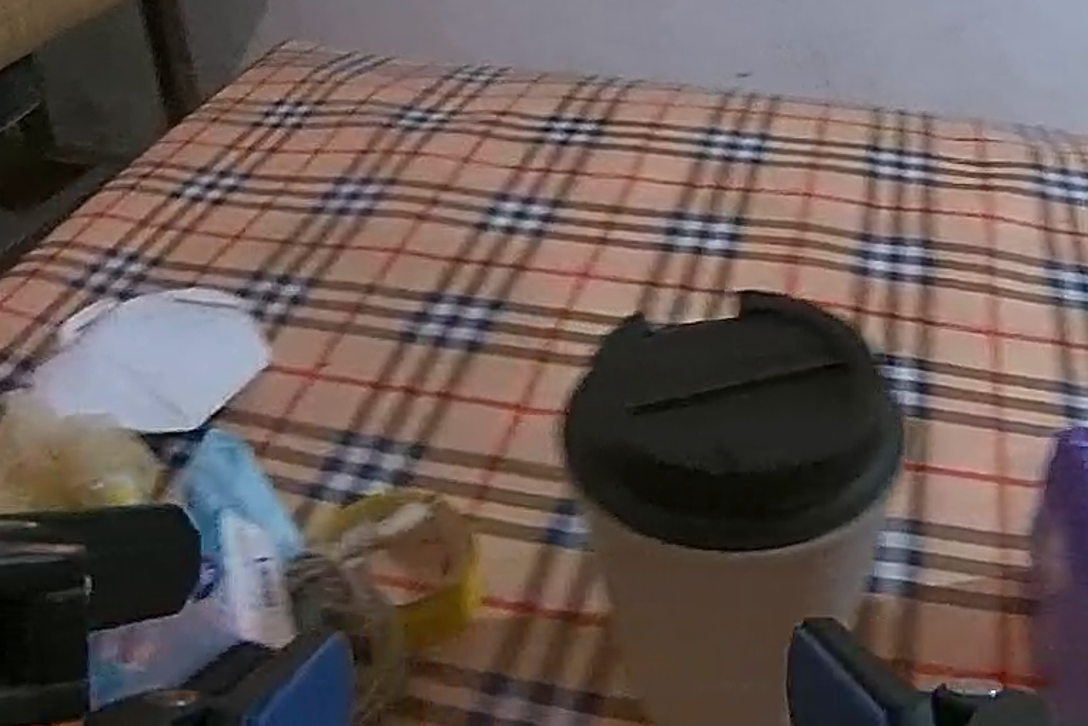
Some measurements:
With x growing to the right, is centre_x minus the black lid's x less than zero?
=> yes
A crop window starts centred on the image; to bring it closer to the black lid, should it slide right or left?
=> right
